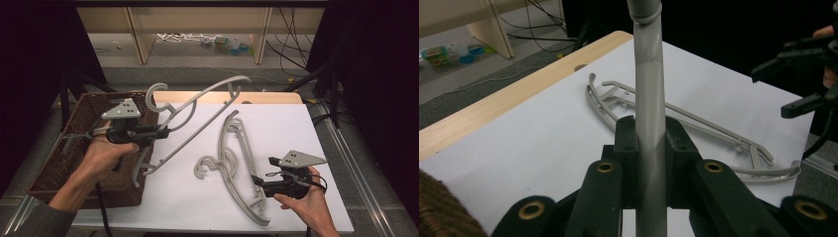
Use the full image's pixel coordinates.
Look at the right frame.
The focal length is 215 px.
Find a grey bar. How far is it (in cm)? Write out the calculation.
Position in the image: (649, 122)
Edge pixels: (634, 118), (664, 117)
Size in pixels = sqrt((664 - 634)^2 + (118 - 117)^2) = 30 px
Real size: about 1.3 cm
Depth = focal length * real size / size in pixels = 215 * 1.3 / 30 = 9.3 cm
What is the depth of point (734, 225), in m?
0.046
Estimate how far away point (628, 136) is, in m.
0.089
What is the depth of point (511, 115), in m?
0.425
